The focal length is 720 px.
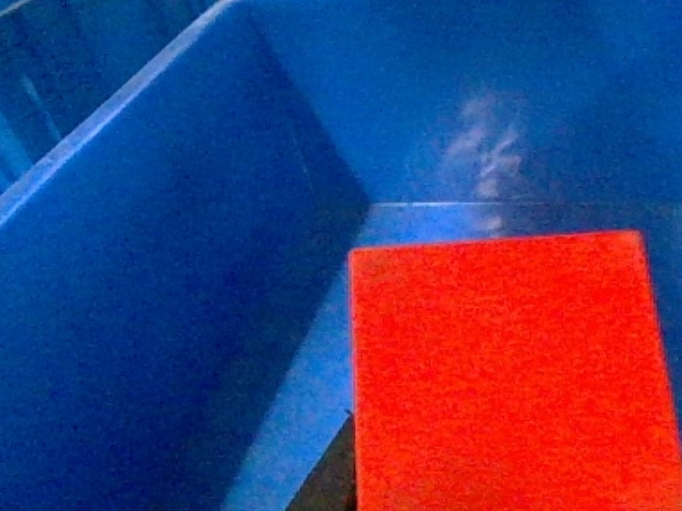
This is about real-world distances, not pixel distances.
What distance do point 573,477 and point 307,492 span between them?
27mm

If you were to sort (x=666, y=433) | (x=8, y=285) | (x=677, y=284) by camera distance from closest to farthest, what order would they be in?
1. (x=666, y=433)
2. (x=8, y=285)
3. (x=677, y=284)

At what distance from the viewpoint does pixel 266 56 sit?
51.3 cm

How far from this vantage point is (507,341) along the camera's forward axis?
75 mm

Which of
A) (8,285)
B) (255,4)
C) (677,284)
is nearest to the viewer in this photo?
(8,285)

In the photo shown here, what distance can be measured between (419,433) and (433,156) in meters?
0.461

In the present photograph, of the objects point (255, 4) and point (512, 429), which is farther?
point (255, 4)

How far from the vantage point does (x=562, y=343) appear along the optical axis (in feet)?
0.242

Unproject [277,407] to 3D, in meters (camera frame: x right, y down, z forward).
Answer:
(-0.036, 0.091, 0.432)

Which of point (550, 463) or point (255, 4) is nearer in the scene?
point (550, 463)

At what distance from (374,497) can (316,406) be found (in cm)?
35.9

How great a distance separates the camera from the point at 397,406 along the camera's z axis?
7.3 centimetres

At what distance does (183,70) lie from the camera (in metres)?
0.442

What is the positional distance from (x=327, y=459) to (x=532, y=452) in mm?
22

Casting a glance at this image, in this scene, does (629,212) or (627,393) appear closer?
(627,393)

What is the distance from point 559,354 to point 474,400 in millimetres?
10

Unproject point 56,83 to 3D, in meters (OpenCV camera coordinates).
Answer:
(-0.261, -0.160, 0.720)

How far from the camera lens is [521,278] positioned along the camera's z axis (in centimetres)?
7.7

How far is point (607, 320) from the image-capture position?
7.4 cm

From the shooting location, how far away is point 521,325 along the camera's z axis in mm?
75

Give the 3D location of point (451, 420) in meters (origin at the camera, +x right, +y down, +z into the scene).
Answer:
(0.011, 0.017, 0.073)

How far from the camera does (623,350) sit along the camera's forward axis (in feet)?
0.237
